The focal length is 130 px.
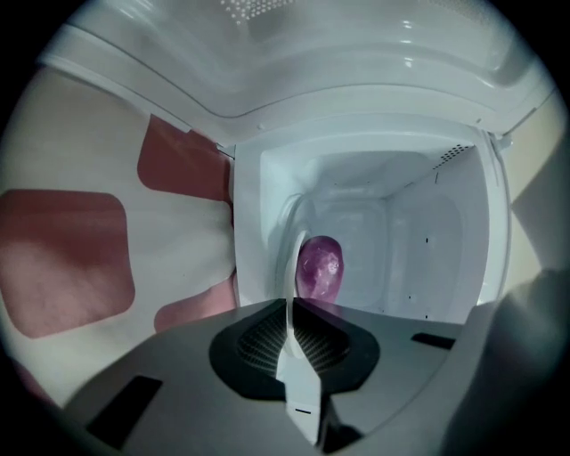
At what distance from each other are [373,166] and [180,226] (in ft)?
0.77

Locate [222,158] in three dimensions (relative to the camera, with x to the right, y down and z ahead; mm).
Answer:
(-64, -72, 117)

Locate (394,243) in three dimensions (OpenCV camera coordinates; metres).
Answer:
(0.229, 0.027, 0.240)

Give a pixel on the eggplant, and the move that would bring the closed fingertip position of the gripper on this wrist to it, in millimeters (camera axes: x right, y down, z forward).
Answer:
(318, 268), offset (19, -21, 2)

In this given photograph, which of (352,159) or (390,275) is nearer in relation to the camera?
(352,159)

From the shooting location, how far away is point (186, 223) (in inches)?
3.45

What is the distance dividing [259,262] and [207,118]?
110 millimetres

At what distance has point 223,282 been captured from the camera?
119 millimetres

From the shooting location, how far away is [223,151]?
0.325 feet

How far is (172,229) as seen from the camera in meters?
0.08

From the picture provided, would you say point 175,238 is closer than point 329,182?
Yes

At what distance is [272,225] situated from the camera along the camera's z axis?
0.12 metres

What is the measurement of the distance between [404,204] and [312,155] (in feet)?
0.68

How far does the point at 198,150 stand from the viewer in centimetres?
9.2

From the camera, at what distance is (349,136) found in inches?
3.02

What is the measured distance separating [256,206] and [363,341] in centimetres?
10.6

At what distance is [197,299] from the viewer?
0.297 feet

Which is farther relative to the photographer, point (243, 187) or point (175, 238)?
point (243, 187)
